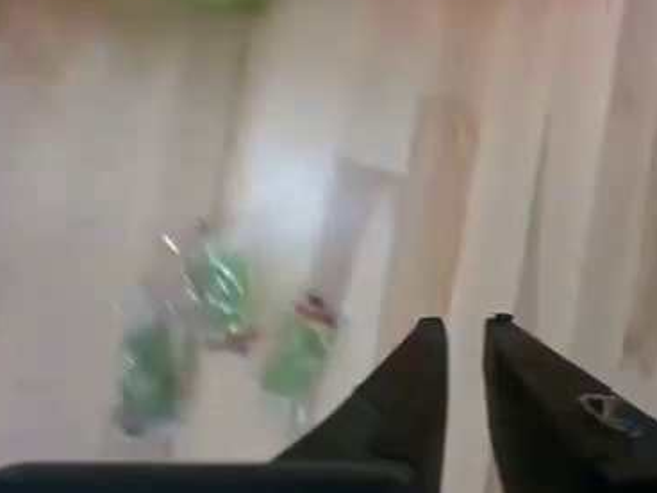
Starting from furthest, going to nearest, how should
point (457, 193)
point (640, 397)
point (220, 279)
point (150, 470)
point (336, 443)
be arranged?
point (640, 397)
point (457, 193)
point (220, 279)
point (336, 443)
point (150, 470)

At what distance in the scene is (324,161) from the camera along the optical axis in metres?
0.325

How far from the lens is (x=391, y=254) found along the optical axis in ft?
1.097

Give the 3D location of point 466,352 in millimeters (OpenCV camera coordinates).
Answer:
(85, 65, 346)

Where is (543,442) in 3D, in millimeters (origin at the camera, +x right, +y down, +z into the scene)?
(27, 24, 68)

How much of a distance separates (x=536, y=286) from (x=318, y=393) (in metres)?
0.152

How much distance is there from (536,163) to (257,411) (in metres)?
0.224

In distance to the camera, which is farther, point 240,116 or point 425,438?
point 240,116

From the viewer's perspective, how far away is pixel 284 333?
32.1 cm

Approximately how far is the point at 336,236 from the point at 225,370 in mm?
92

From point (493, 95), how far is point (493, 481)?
242mm

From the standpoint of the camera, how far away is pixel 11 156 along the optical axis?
0.292 metres

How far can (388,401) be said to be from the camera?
7.2 cm

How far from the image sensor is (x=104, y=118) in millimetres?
300

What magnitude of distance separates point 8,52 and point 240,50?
0.105 metres

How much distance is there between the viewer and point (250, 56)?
315 mm

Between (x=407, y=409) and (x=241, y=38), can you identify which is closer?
(x=407, y=409)

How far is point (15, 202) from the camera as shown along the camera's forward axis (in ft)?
0.960

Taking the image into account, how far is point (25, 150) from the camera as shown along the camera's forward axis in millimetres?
293

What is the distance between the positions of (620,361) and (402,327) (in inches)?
6.43

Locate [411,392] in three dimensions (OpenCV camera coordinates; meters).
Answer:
(0.011, 0.019, 0.074)

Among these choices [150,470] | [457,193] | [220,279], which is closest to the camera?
[150,470]
